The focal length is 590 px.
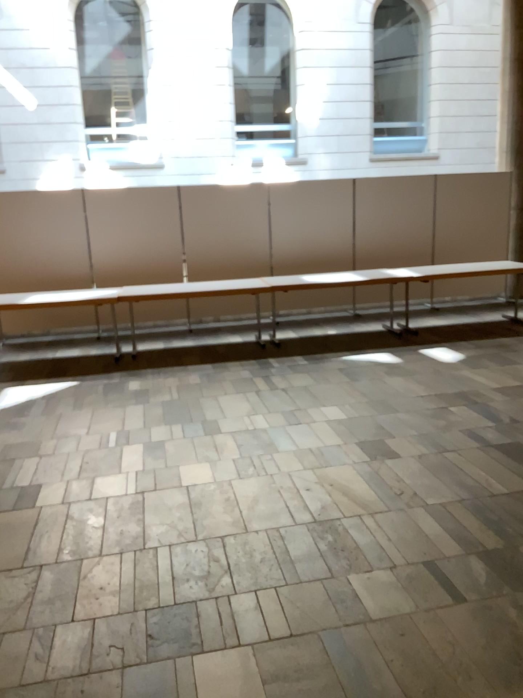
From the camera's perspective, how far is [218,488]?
11.1 ft

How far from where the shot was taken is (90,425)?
448 cm

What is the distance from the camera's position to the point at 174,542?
2820 millimetres

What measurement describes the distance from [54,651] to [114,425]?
2.39 m

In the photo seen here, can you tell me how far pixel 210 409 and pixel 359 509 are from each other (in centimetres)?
195

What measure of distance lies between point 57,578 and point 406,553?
1564 mm

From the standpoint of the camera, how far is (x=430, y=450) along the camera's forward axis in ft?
12.3

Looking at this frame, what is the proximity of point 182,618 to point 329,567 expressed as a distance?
681 mm

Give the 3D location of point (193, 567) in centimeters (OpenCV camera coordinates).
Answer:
(-30, 101, 262)

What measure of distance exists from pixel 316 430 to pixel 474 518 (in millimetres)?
1435

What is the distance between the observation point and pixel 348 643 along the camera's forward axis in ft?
6.97

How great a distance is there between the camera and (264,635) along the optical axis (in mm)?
2189

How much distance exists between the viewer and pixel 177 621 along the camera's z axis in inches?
89.8

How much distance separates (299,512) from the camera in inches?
120

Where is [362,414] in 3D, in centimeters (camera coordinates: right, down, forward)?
(77, 55, 443)

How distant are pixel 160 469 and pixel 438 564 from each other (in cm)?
179

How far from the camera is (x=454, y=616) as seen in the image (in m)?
2.24

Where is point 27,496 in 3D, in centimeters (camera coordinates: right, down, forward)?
(-135, 89, 338)
